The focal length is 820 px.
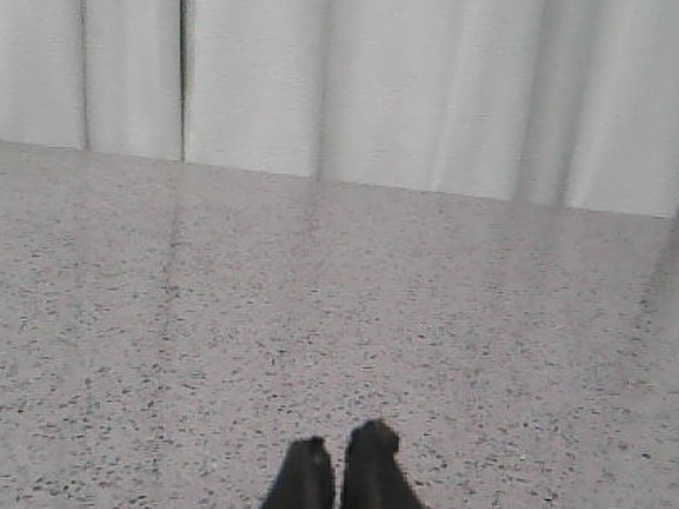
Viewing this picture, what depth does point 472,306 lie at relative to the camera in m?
0.446

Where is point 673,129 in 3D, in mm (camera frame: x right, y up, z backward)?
(258, 97, -641)

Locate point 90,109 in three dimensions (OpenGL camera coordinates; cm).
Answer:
(-18.3, 10.7, -61.1)

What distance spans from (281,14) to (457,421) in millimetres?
358

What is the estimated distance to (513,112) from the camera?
62.6cm

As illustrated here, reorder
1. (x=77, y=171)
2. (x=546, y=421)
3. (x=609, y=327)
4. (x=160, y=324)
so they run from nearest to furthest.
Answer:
(x=546, y=421) → (x=160, y=324) → (x=609, y=327) → (x=77, y=171)

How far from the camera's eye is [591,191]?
64.7 cm

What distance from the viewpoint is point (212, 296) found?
415mm

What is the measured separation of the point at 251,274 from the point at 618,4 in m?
0.345

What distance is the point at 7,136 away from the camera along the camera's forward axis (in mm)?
611

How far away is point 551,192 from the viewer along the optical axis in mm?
661

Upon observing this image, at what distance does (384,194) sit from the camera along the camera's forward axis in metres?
0.621

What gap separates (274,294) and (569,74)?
333mm

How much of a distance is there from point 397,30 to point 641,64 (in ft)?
0.592

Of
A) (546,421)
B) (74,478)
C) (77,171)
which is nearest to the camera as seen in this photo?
(74,478)

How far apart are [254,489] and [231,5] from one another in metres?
0.398

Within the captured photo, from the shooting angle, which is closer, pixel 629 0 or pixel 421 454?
pixel 421 454

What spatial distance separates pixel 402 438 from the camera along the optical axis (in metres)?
0.315

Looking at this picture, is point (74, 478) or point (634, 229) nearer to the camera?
point (74, 478)

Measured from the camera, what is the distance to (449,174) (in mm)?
634

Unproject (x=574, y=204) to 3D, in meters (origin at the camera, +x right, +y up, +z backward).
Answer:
(0.186, 0.040, -0.652)

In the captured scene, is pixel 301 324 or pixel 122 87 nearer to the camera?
pixel 301 324

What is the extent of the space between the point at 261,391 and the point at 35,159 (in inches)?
13.37
